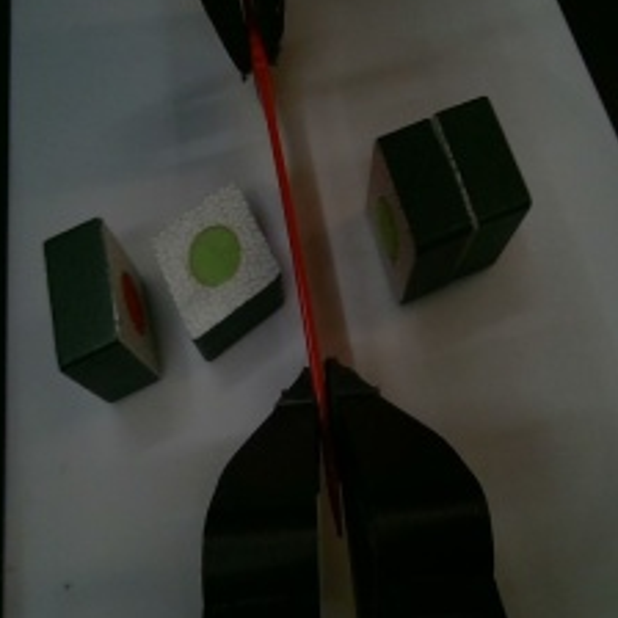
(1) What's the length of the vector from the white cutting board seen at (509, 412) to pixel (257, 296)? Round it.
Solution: 10 centimetres
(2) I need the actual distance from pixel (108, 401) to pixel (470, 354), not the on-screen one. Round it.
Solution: 14 centimetres
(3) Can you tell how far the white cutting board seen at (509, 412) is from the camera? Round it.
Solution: 16 centimetres
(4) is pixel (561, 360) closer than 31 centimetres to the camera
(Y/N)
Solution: Y
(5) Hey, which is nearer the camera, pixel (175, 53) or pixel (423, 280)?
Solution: pixel (423, 280)
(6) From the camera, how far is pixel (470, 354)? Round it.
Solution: 17 centimetres
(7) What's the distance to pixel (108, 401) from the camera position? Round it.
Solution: 16 centimetres
